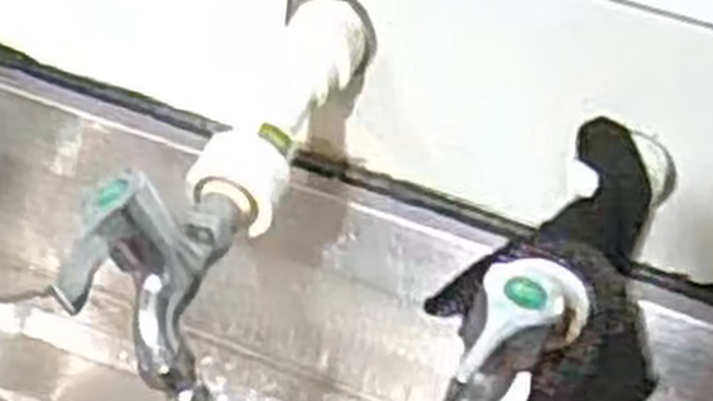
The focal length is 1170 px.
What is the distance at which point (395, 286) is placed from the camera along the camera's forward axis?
63.8cm

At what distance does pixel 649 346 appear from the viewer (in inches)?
23.59

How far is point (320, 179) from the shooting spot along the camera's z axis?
662 millimetres

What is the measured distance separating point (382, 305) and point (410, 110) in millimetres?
173

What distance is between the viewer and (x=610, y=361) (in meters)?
0.52

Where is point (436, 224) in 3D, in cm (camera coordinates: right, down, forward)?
(4.2, 1.3, 62.5)

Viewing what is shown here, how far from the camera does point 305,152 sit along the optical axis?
25.40 inches

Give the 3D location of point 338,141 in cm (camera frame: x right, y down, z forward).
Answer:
(-1.0, -3.2, 63.5)

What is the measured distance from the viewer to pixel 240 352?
2.248 feet

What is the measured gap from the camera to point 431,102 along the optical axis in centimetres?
77.4

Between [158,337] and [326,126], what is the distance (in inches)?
8.60

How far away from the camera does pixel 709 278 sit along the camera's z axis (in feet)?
1.95

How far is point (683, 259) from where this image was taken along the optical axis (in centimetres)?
59.6

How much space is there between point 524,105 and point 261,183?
0.33 meters

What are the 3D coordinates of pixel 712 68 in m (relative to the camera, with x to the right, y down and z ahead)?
(0.207, -0.077, 0.692)
